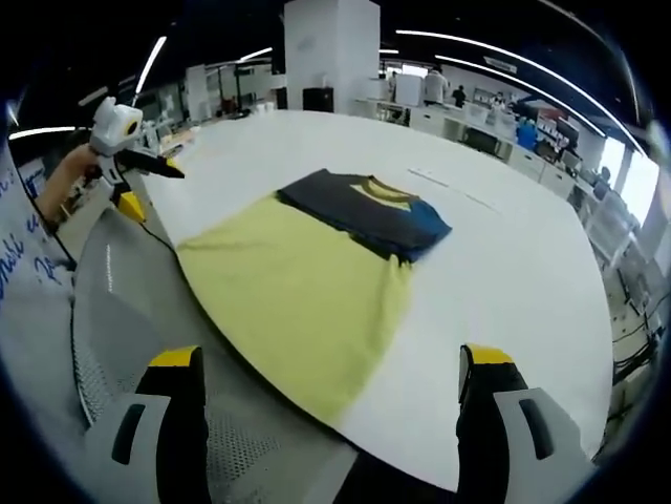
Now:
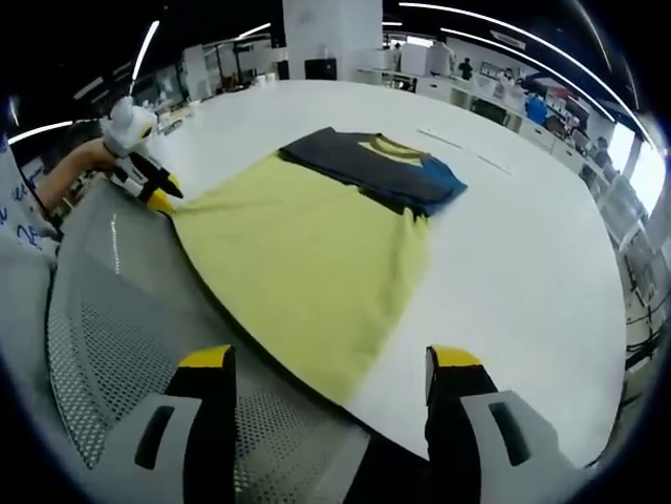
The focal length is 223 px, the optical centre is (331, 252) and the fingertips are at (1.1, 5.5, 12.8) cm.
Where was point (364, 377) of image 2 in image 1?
[352, 404]
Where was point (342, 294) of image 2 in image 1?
[333, 334]
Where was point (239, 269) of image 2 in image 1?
[241, 307]
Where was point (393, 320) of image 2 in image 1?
[378, 356]
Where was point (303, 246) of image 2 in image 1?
[298, 290]
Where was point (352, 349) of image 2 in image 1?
[341, 380]
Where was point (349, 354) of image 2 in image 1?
[338, 384]
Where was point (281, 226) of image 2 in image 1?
[279, 270]
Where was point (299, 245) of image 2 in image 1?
[295, 289]
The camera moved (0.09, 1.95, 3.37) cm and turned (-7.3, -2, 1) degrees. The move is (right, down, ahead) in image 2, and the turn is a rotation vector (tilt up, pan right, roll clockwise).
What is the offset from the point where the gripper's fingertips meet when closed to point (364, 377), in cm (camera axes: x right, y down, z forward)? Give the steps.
Same point in image 1: (352, 404)
Lens distortion: too large to triangulate
Depth by eye ≈ 16.1 cm
Right of the camera ≈ 2.7 cm
Down from the camera ≈ 10.3 cm
From the fingertips = (right, down, depth) − fingertips = (2.7, 10.3, 16.1) − (1.1, 5.5, 12.8) = (1.6, 4.8, 3.3) cm
Between the fingers? no
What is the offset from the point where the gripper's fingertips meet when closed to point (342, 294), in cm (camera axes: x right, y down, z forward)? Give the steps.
Same point in image 1: (333, 334)
Lens distortion: small
Without the rotation = (333, 334) rotated by (7.3, 2, -1) degrees = (342, 303)
Shift in y = 303 − 294 = 9 px, too small to triangulate
Depth by eye ≈ 20.8 cm
Right of the camera = (x − centre x) × depth / focal length = (342 − 331) × 20.8 / 223 = 1.0 cm
Down from the camera = (y − centre y) × depth / focal length = (294 − 252) × 20.8 / 223 = 3.9 cm
From the fingertips = (right, down, depth) − fingertips = (1.0, 3.9, 20.8) − (1.1, 5.5, 12.8) = (-0.1, -1.6, 8.0) cm
Between the fingers? no
